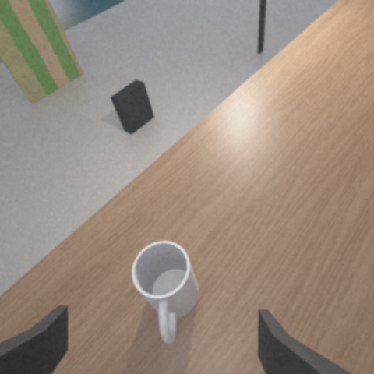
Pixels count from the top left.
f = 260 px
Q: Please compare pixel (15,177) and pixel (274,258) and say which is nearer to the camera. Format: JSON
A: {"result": "pixel (274,258)"}
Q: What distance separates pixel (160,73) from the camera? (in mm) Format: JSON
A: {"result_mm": 2685}
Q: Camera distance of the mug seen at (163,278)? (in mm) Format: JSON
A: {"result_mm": 377}
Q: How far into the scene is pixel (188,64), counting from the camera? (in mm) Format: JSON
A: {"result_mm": 2701}
